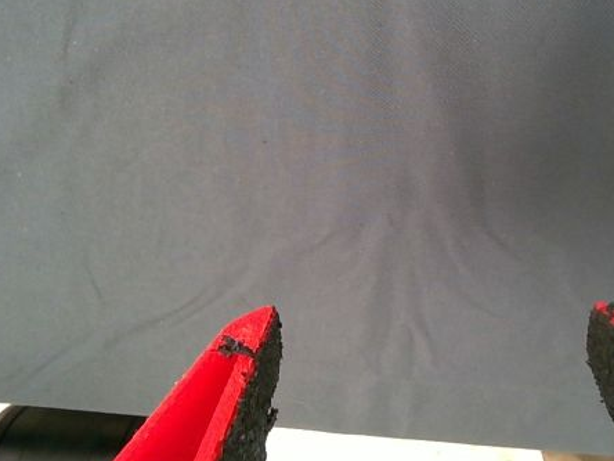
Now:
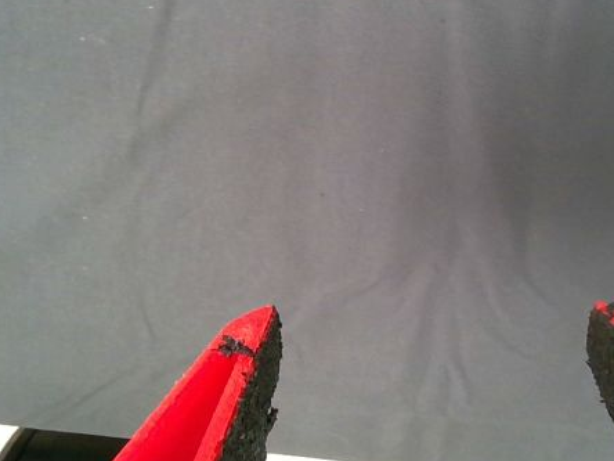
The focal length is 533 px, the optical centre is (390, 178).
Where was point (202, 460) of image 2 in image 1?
on the gripper
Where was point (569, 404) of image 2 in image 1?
[539, 365]
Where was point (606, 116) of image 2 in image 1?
[560, 47]
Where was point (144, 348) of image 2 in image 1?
[94, 313]
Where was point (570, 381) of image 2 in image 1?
[539, 340]
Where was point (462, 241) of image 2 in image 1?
[416, 190]
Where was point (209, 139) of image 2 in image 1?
[141, 84]
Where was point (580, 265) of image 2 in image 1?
[542, 213]
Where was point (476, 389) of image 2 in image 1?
[442, 351]
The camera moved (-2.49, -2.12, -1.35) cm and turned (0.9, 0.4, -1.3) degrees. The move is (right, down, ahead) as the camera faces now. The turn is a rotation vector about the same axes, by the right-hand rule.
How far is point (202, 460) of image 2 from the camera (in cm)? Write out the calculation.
Same point in image 1: it moves with the camera, so can't triangulate
Depth ≈ 6.1 cm
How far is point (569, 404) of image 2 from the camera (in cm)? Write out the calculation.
Same point in image 1: (539, 365)
Lens distortion: small
With the camera's turn undone = (539, 365) rotated by (-0.9, -0.4, 1.3) degrees = (531, 377)
Disparity in x = 531 − 569 = -38 px
Pixels from centre = 531 − 390 = 141 px
Depth = (focal length × move right − pixels from centre × move ahead) ÷ disparity = (533 × (-2.49) − 141 × (-1.35)) ÷ (-38) = (-1327.17 − (-190.35)) ÷ (-38) = -1136.82 ÷ (-38) = 29.9 cm
